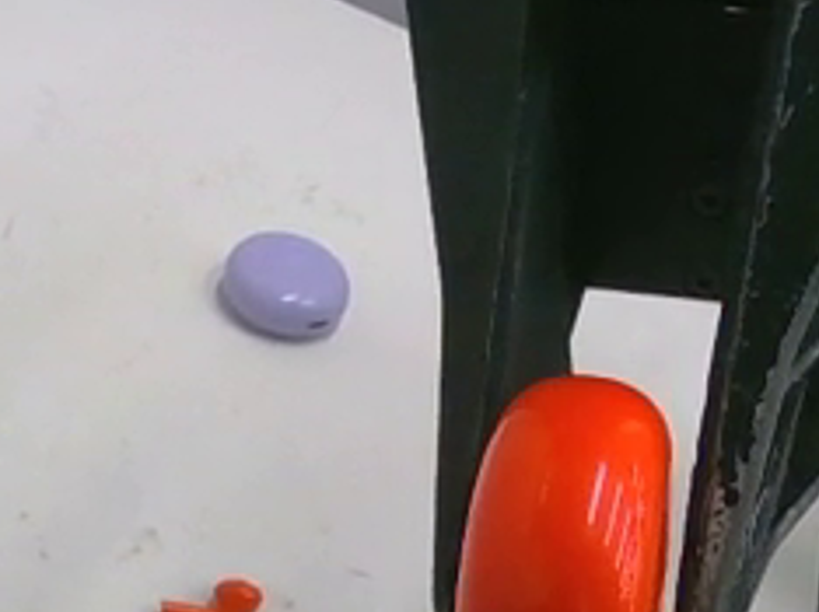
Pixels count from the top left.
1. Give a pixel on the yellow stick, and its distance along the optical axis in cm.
This image doesn't seem to have a yellow stick in it.
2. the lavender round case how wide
About 4.9 cm across.
